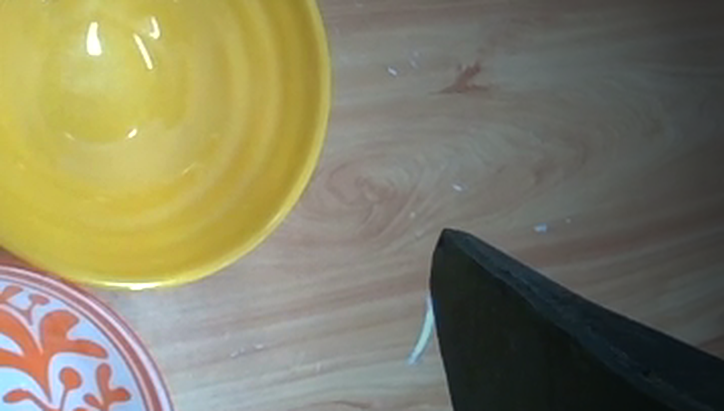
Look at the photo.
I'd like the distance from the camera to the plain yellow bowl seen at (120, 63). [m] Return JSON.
{"answer_m": 0.268}
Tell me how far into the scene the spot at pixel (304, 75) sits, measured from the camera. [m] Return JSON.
{"answer_m": 0.272}
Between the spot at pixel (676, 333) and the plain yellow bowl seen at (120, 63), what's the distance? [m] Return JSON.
{"answer_m": 0.289}
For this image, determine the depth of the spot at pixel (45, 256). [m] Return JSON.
{"answer_m": 0.223}
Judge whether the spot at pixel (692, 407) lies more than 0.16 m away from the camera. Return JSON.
{"answer": false}
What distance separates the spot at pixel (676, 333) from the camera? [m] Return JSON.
{"answer_m": 0.433}
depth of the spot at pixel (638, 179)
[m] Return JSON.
{"answer_m": 0.424}
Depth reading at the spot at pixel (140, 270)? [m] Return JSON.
{"answer_m": 0.240}
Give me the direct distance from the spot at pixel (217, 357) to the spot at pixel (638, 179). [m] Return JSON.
{"answer_m": 0.219}
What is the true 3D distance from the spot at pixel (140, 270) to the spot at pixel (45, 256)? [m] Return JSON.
{"answer_m": 0.028}
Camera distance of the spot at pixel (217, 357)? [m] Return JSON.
{"answer_m": 0.304}
